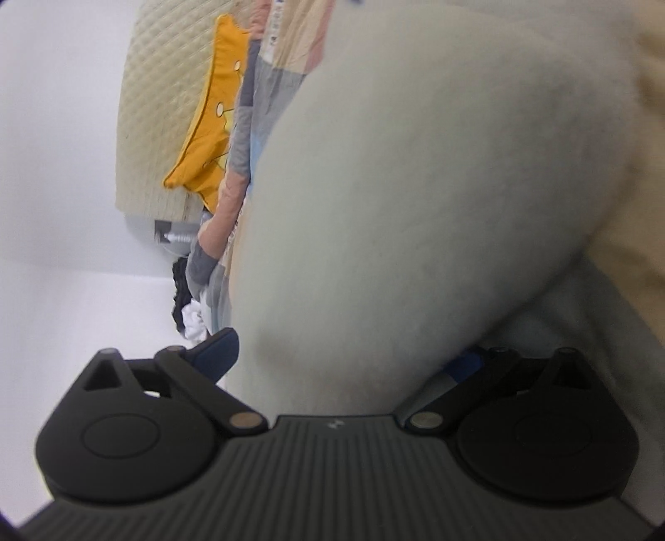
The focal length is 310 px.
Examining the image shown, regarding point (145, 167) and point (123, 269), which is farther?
point (123, 269)

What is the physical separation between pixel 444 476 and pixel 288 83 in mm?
561

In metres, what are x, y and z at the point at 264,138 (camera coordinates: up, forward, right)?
(0.239, 0.570, -0.146)

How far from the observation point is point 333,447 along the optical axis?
49mm

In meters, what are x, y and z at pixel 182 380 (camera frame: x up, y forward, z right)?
(-0.032, 0.068, -0.041)

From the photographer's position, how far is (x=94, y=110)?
0.845m

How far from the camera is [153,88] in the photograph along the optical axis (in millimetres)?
821

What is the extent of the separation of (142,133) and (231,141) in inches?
21.88

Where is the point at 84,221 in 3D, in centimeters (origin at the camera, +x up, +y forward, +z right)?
(18.7, 114.8, -127.8)

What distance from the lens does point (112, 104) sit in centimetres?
86.7

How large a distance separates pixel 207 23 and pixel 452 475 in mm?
1149

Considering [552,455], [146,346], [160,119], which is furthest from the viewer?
[146,346]

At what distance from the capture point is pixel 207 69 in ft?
2.752

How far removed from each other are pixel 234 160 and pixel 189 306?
823 mm

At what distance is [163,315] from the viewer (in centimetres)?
138.8

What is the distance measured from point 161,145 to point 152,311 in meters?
0.864

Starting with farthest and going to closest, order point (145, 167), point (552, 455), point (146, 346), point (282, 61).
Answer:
point (146, 346) → point (145, 167) → point (282, 61) → point (552, 455)

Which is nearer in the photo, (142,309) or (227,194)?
(227,194)

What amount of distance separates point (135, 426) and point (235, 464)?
24 mm

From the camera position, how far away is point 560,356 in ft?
0.231

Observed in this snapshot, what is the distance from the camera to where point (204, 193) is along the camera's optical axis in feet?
3.201

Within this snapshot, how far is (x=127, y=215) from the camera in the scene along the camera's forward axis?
4.045 feet

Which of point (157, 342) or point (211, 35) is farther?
point (157, 342)
